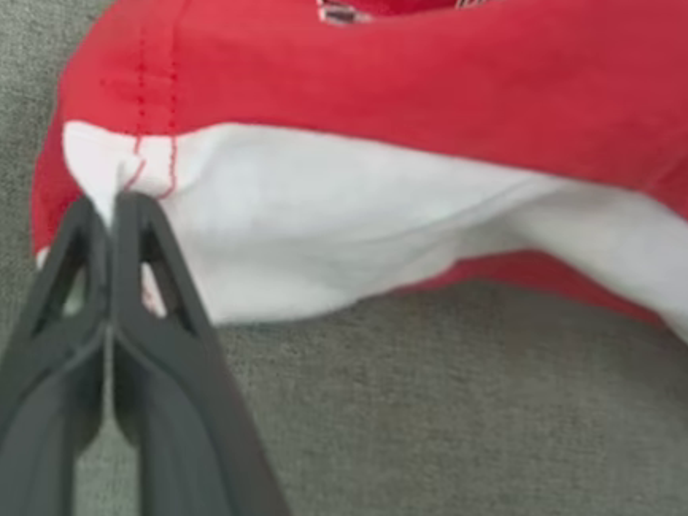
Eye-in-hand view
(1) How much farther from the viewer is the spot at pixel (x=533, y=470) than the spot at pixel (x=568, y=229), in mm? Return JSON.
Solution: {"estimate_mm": 32}
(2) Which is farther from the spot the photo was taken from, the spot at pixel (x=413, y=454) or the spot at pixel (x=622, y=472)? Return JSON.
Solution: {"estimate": "spot at pixel (x=622, y=472)"}
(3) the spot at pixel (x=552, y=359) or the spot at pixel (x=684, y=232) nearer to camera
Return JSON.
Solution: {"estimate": "spot at pixel (x=684, y=232)"}
